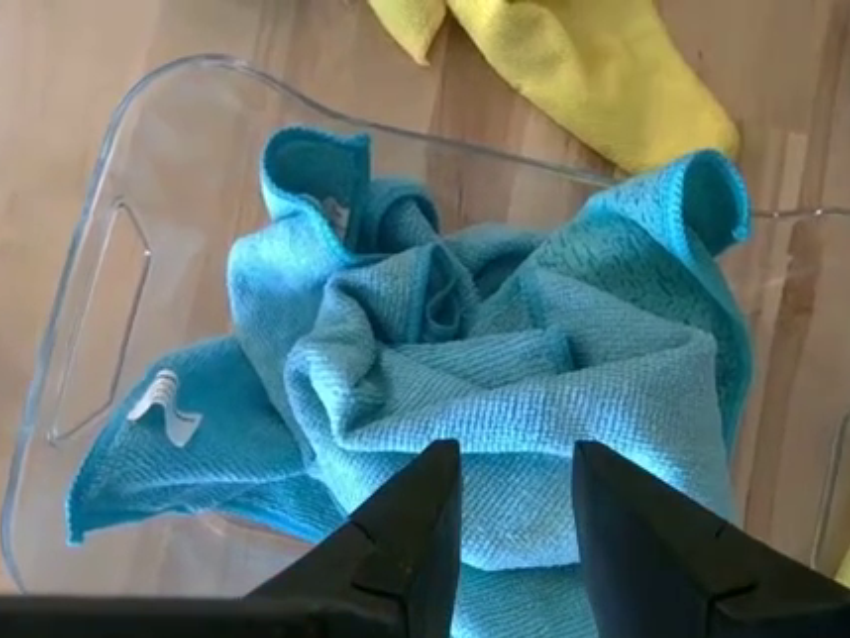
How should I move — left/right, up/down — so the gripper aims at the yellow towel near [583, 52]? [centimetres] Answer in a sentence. The offset is 4.1cm right and 8.8cm up.
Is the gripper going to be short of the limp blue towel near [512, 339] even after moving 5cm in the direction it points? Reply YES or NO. YES
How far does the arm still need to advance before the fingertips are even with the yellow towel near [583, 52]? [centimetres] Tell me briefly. Roughly 21.8cm ahead of the tips.
